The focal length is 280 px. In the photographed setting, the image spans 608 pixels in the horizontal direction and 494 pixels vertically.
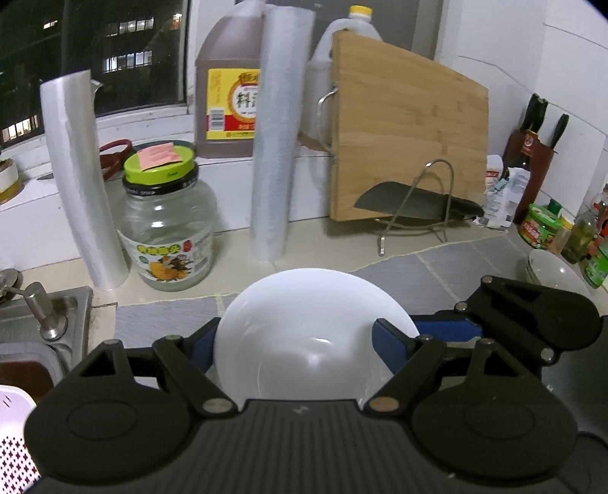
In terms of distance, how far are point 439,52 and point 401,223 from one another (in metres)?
0.425

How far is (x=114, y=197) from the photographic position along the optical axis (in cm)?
29.6

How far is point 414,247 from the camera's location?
43.8 centimetres

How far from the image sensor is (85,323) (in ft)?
0.787

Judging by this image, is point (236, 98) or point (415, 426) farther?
point (236, 98)

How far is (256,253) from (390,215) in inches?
7.72

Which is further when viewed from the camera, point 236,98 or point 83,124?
point 236,98

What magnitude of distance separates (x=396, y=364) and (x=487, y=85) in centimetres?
66.1

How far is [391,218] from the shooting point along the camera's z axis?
405 mm

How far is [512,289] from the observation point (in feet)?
0.424

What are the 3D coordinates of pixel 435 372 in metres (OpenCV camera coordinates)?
(0.041, 0.036, 0.074)

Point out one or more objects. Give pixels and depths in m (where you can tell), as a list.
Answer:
- wire knife rack (448, 197)
- grey mat (418, 270): 0.390 m
- leaning wooden cutting board (410, 133): 0.360 m
- glass jar (167, 228)
- white bowl (304, 327): 0.171 m

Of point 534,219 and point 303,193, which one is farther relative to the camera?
point 534,219

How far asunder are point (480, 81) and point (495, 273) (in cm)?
43.2

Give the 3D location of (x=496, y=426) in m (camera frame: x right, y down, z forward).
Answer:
(0.043, 0.038, 0.042)

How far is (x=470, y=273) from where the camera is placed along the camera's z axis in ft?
1.315

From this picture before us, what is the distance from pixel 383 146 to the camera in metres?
0.349

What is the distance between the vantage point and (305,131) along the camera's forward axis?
406mm
